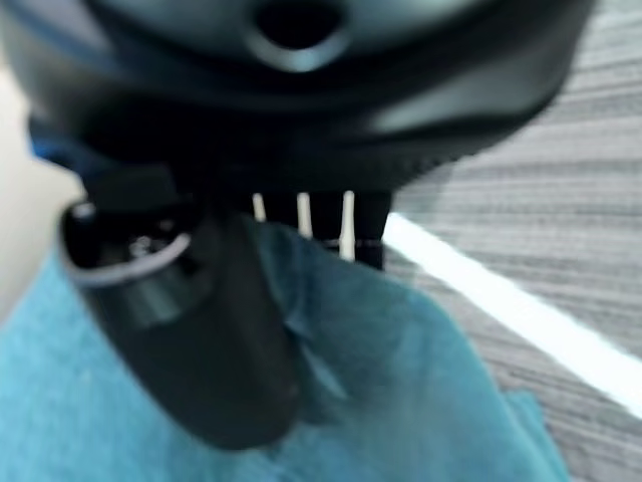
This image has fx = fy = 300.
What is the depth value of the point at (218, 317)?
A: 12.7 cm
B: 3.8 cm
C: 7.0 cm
C: 7.0 cm
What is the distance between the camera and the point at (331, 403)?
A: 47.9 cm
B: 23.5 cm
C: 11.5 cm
C: 11.5 cm
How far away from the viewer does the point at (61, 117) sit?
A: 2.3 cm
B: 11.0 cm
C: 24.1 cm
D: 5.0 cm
D: 5.0 cm
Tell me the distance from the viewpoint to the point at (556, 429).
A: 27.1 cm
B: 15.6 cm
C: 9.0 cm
A: 27.1 cm
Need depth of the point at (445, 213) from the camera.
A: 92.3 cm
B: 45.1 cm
B: 45.1 cm
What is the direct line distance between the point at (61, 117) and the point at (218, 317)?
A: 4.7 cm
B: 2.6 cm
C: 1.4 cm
A: 4.7 cm
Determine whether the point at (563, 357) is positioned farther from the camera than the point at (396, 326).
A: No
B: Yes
B: Yes
